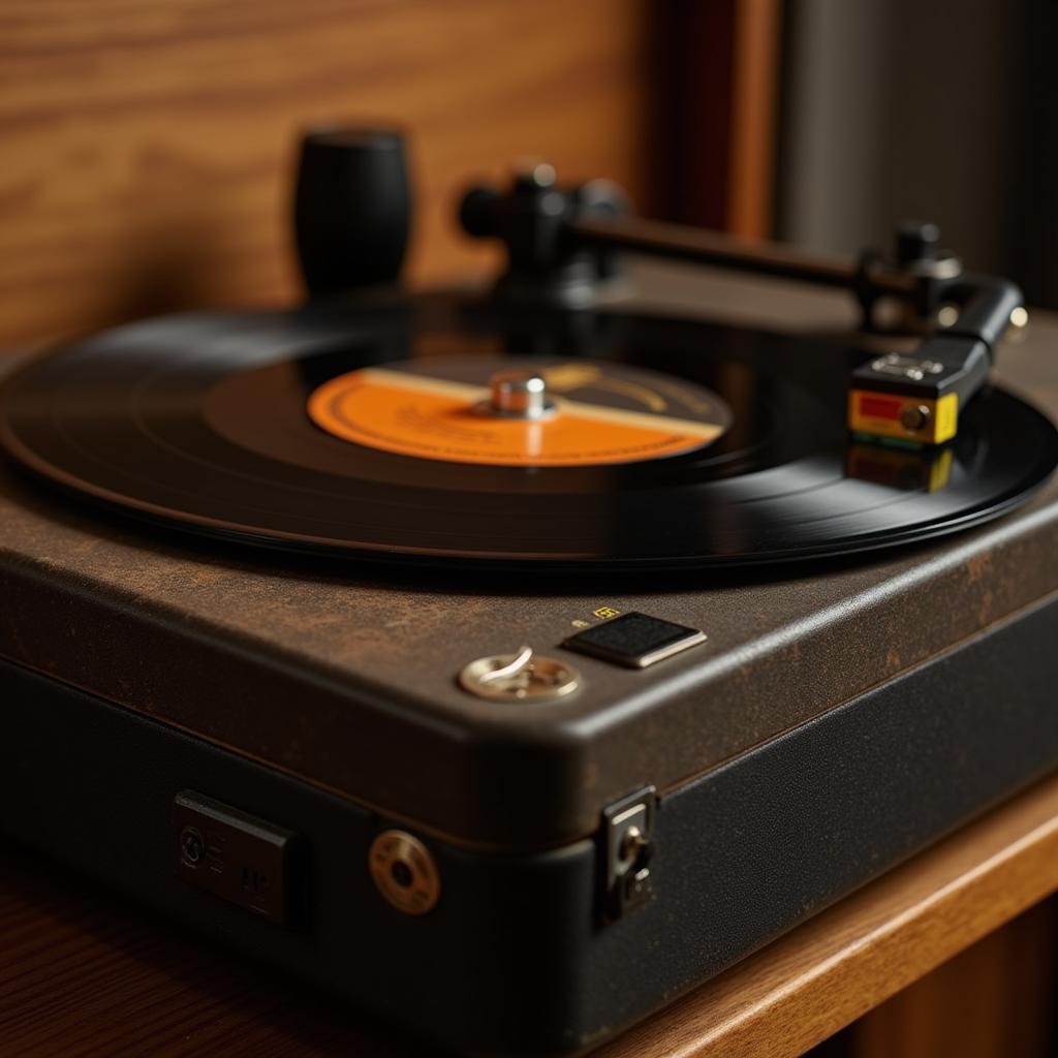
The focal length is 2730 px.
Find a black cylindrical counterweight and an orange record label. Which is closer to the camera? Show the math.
Black cylindrical counterweight: pixel (351, 208), depth ≈ 87.4 cm
Orange record label: pixel (501, 440), depth ≈ 67.4 cm
Comparison: 67.4 < 87.4
Closer to the camera: orange record label
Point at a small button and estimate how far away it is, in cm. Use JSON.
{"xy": [633, 641], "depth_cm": 53.5}
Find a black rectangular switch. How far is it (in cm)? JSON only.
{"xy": [232, 854], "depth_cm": 55.2}
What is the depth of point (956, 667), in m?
0.606
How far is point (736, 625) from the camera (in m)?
0.552
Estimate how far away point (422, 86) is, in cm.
100.3
